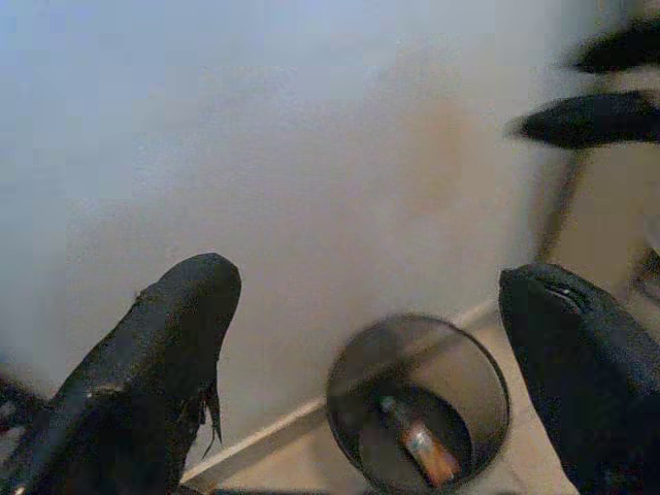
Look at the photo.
Operator: Depth estimate for the spot at pixel [193, 158], please.
Robot: Roughly 33.6cm from the viewpoint.
Operator: How far is the spot at pixel [312, 119] from where the picture was taken?
Robot: It's roughly 36.8cm from the lens.
Operator: In terms of distance to the camera, which is greater: the spot at pixel [51, 186] or the spot at pixel [519, 321]?
Robot: The spot at pixel [51, 186], by depth.
